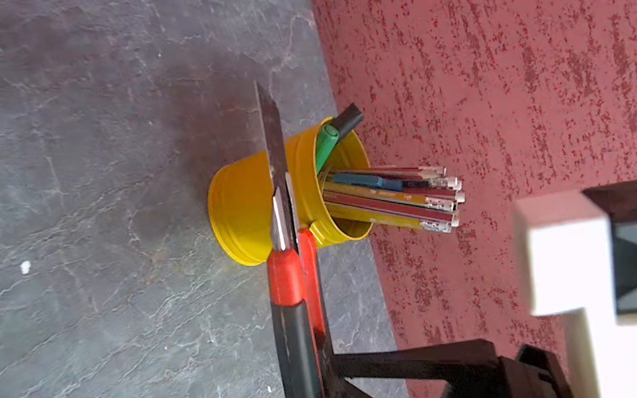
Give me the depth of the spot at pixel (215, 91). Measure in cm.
43.7 centimetres
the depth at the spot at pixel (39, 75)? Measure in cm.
29.2 centimetres
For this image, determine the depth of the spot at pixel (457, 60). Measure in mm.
617 millimetres
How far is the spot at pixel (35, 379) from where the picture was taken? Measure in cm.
23.6 centimetres
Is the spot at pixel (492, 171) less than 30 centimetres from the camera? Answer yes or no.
No
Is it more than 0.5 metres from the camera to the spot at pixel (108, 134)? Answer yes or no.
No
